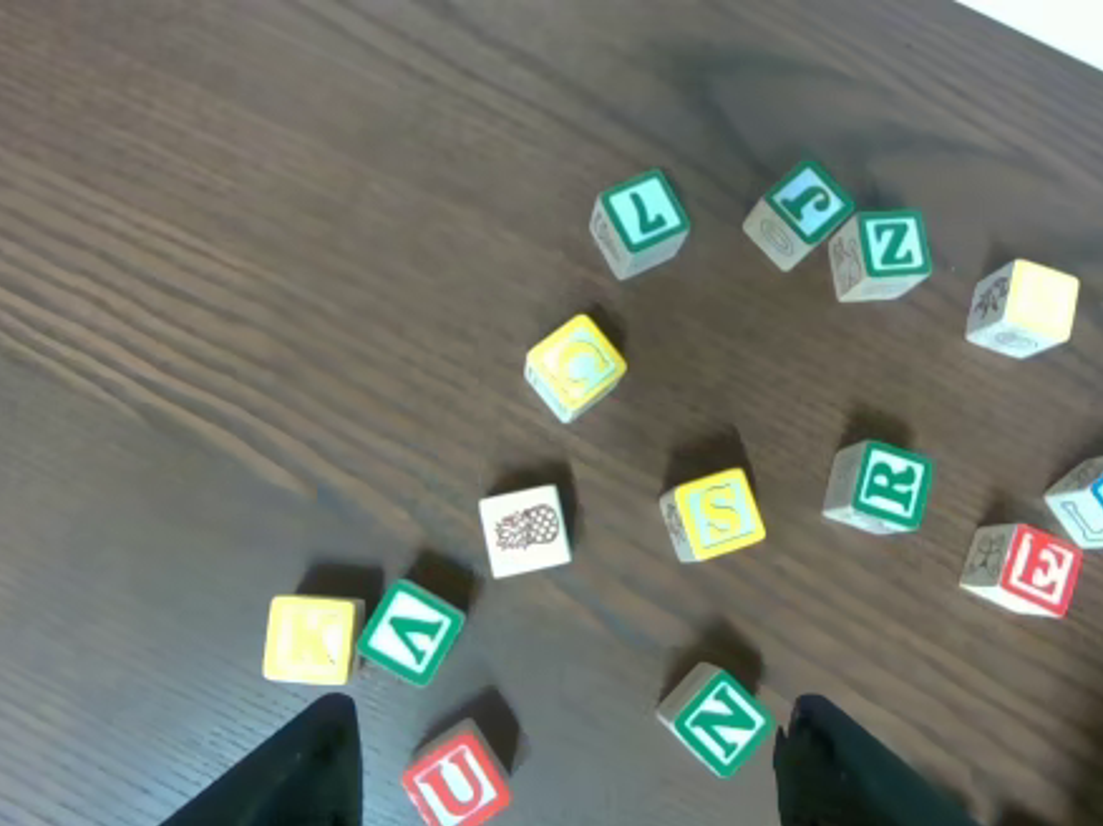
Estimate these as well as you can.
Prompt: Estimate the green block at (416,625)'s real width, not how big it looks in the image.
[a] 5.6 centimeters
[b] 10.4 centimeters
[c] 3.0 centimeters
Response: c

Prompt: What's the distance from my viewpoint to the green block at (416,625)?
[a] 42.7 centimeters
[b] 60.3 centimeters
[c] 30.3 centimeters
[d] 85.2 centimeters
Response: c

